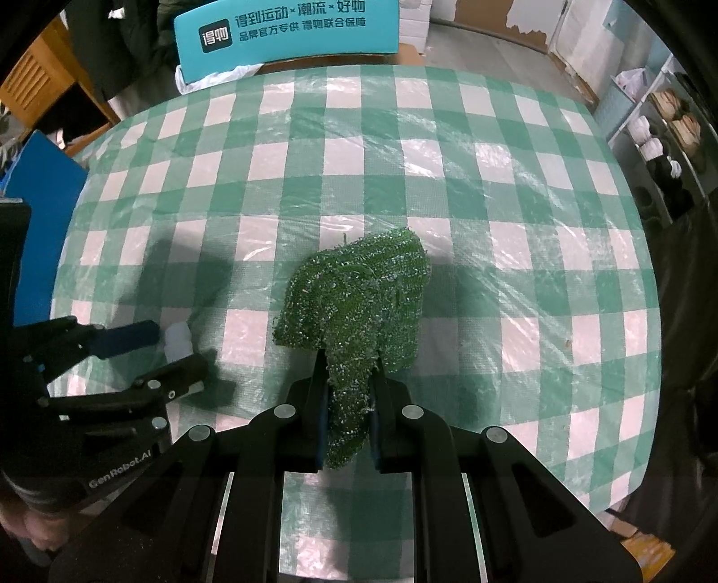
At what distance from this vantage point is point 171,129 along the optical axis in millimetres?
205

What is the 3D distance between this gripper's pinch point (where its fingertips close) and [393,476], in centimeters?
7.6

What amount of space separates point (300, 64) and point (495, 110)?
31.2 cm

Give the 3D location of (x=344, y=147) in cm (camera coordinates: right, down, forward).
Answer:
(-0.2, -10.9, 19.3)

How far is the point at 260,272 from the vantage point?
17.7cm

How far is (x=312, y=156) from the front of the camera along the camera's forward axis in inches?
7.61

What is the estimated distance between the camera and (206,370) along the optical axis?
154mm

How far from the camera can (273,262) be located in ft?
0.585

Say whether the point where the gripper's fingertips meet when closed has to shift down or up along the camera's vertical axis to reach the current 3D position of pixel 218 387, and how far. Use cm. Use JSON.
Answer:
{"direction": "down", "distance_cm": 2.6}

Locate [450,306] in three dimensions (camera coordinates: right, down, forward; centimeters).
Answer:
(6.3, 1.0, 16.2)

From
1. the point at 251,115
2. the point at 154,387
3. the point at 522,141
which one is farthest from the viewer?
the point at 251,115

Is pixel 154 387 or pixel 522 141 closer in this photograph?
pixel 154 387

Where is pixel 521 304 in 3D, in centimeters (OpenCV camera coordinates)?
(11.5, 1.0, 15.7)

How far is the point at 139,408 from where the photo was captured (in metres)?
0.088

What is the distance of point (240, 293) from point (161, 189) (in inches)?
5.29

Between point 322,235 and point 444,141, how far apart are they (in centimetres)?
12.3

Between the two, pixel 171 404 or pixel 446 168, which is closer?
pixel 171 404

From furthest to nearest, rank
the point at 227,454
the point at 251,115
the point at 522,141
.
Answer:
the point at 251,115
the point at 522,141
the point at 227,454

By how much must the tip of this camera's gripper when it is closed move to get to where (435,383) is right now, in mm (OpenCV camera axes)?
(50, 18, 22)

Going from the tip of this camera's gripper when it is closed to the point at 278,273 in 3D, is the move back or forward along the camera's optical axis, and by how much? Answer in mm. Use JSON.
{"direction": "forward", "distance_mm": 47}

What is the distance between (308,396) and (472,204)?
0.168m

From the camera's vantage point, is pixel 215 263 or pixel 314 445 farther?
pixel 215 263

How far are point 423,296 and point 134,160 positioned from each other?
305 mm

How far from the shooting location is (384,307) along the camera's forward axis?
0.117 meters

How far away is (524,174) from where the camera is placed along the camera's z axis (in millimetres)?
175

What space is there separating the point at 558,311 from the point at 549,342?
0.024 m

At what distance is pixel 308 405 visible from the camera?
7.9 centimetres
